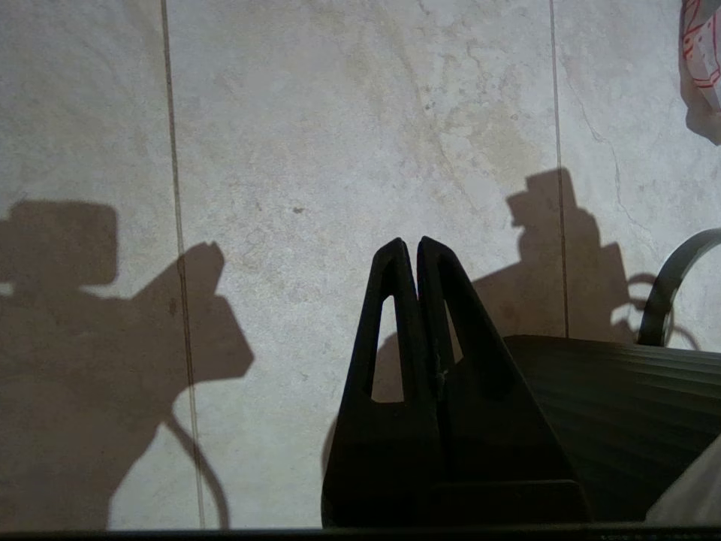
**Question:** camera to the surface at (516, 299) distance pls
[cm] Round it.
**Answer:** 39 centimetres

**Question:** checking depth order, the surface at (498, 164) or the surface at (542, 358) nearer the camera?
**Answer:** the surface at (542, 358)

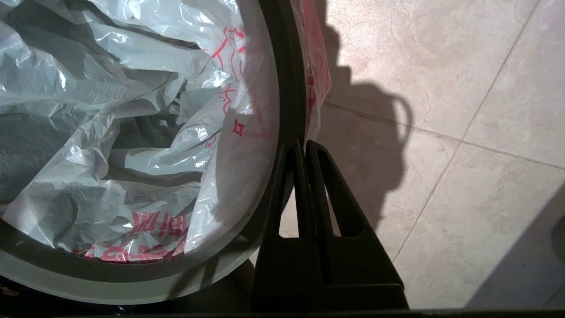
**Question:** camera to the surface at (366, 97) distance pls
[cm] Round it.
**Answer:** 40 centimetres

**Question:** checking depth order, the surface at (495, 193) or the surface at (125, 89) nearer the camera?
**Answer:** the surface at (125, 89)

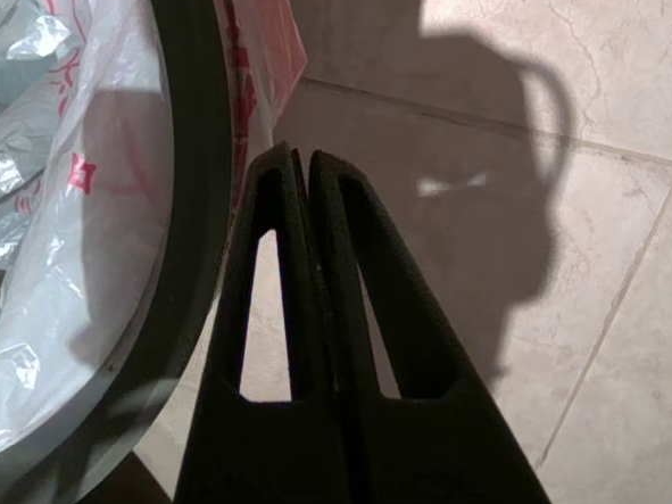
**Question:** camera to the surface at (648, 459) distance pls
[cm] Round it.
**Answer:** 54 centimetres

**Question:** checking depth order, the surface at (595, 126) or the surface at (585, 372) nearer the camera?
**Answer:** the surface at (595, 126)

